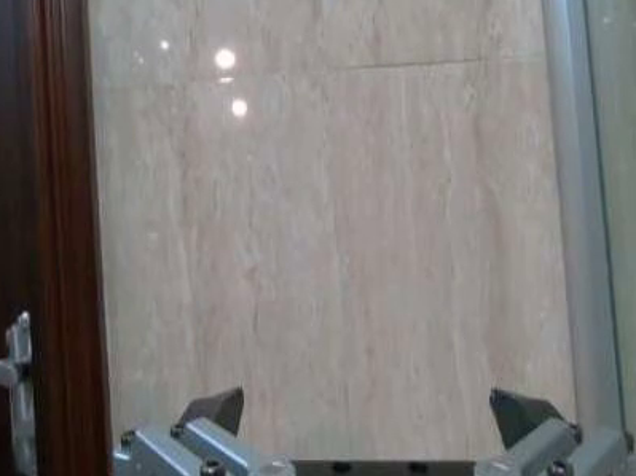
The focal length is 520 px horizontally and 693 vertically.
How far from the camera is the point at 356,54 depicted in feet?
1.903

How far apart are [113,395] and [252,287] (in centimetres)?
16.5

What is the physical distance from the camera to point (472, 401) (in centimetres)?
57.3

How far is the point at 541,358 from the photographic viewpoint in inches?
22.88

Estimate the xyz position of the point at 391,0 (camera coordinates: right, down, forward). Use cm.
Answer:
(8.5, -20.4, 58.6)

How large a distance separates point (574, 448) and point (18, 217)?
25.87 inches

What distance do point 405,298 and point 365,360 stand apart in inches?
2.68

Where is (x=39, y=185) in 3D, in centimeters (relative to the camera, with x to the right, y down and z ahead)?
(-28.4, -4.1, 53.9)

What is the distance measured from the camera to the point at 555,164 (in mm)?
592

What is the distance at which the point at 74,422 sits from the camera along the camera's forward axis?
522 mm

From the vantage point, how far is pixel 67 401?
0.523 metres

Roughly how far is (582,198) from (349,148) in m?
0.266

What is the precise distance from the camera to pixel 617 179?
1.834 ft

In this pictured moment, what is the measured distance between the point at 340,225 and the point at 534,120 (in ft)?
0.816

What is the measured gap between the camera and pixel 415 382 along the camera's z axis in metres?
0.569

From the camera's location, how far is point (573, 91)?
0.574m

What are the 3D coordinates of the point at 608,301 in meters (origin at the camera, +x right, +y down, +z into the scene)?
(0.322, 0.053, 0.555)

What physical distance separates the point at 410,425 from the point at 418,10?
0.354m
